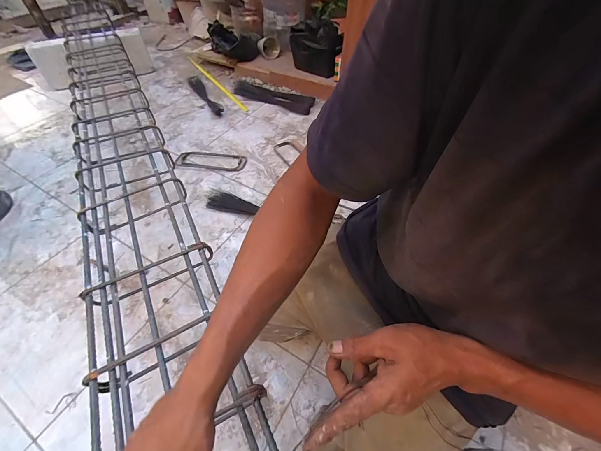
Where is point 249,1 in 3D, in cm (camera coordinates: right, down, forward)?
(-30.6, -134.8, 163.1)

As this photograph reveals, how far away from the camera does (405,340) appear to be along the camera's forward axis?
268mm

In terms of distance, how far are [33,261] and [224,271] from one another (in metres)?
0.551

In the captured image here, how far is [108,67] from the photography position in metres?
1.186

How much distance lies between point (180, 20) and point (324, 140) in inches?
95.38

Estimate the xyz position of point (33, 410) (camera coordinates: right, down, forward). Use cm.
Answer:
(-56.4, 38.9, 57.2)

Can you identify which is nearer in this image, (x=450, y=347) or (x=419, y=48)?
(x=419, y=48)

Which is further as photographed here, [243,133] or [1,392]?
[243,133]

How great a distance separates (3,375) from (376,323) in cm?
84.0

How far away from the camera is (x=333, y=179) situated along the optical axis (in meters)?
0.254

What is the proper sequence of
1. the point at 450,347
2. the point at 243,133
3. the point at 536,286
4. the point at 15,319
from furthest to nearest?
the point at 243,133 → the point at 15,319 → the point at 450,347 → the point at 536,286

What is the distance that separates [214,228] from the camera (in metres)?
0.880

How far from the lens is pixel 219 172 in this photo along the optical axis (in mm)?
1041

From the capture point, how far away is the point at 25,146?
1116mm

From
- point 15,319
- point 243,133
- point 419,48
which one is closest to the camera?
point 419,48

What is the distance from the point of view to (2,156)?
106.8 cm

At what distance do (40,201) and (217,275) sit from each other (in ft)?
2.334

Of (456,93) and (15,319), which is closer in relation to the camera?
(456,93)

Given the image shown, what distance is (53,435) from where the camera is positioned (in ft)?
1.800

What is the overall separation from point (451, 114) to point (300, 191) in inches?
6.07

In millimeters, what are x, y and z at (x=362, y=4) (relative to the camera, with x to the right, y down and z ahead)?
(239, -847, 1038)

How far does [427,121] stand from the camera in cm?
18.4

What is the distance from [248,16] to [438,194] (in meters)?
1.877
